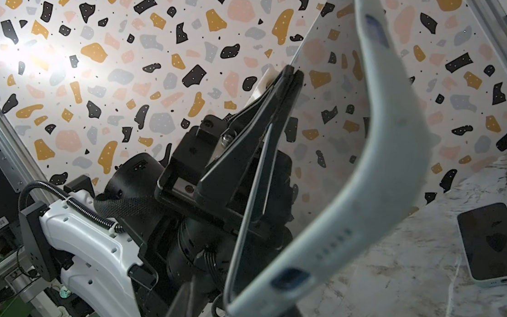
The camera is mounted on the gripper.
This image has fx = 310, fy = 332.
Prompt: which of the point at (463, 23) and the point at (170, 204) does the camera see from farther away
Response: The point at (463, 23)

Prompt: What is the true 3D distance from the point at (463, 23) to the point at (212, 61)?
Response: About 550 millimetres

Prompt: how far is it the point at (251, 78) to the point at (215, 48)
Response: About 105 millimetres

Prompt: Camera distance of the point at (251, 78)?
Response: About 698 millimetres

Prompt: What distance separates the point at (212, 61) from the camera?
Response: About 693 millimetres

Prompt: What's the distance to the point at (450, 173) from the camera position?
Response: About 721 millimetres

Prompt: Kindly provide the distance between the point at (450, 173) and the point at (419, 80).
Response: About 204 millimetres

